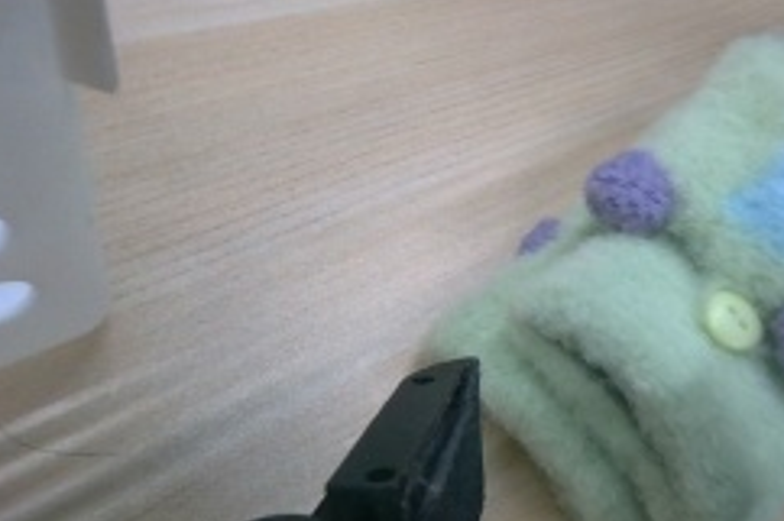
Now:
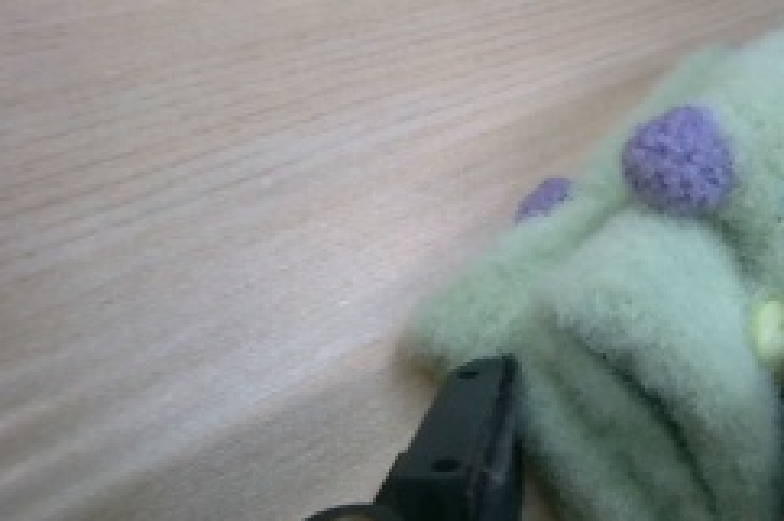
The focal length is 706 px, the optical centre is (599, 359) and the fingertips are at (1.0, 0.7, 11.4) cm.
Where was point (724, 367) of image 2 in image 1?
[653, 340]
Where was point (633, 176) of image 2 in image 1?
[593, 203]
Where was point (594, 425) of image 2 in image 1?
[564, 407]
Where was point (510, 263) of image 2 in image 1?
[501, 287]
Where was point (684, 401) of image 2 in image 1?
[619, 369]
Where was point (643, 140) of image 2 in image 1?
[597, 175]
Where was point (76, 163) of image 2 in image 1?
[175, 218]
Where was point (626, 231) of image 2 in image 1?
[587, 249]
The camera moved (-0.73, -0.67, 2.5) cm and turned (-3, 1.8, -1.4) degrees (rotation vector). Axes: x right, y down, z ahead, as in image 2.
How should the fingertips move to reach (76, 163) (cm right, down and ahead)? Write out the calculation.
In image 1: (175, 218)
Lens distortion: small
With the camera's turn undone = (175, 218) rotated by (3, -1.8, 1.4) degrees = (143, 165)
Disparity in x = 143 − 76 = 67 px
Pixels from centre = 143 − 599 = -456 px
Depth = (focal length × move right − pixels from centre × move ahead) / disparity = (706 × (-0.73) − (-456) × 2.5) / 67 = (-515.38 − (-1140)) / 67 = 624.62 / 67 = 9.3 cm
Right of the camera = (x − centre x) × depth / focal length = (76 − 599) × 9.3 / 706 = -6.9 cm
Down from the camera = (y − centre y) × depth / focal length = (163 − 359) × 9.3 / 706 = -2.6 cm
Offset = (right, down, depth) − fingertips = (-6.9, -2.6, 9.3) − (1.0, 0.7, 11.4) = (-7.9, -3.3, -2.1) cm
If I closed now, would that point be between the fingertips? no
